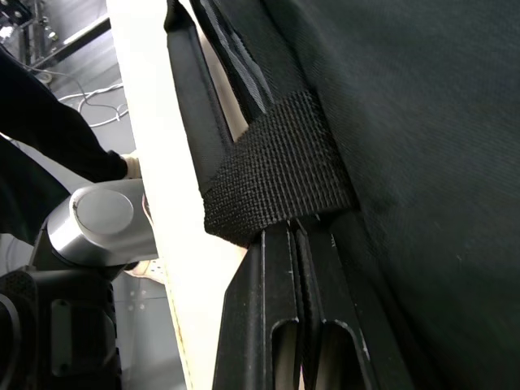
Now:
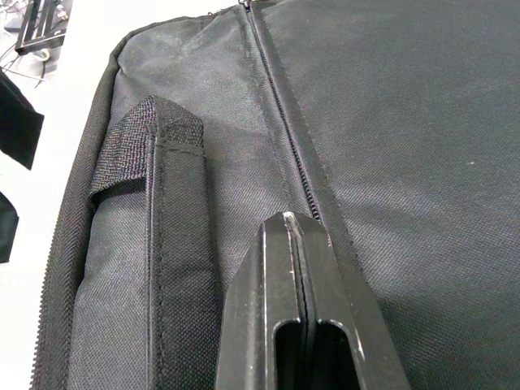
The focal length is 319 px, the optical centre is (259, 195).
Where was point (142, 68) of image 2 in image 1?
out of view
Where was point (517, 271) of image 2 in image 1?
out of view
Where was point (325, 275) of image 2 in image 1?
on the gripper
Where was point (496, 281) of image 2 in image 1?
out of view
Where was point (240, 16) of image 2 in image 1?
out of view
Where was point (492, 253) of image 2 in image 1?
out of view
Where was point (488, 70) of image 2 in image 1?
out of view
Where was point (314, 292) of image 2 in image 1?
on the gripper
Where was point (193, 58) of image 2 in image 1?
out of view
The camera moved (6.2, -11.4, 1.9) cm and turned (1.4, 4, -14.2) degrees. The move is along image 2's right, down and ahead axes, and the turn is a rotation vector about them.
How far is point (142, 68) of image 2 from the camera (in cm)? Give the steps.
Match in image 1: out of view, so can't triangulate
Estimated depth ≈ 18.7 cm
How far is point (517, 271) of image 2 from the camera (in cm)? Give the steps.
Match in image 1: out of view, so can't triangulate
Estimated depth ≈ 8.5 cm
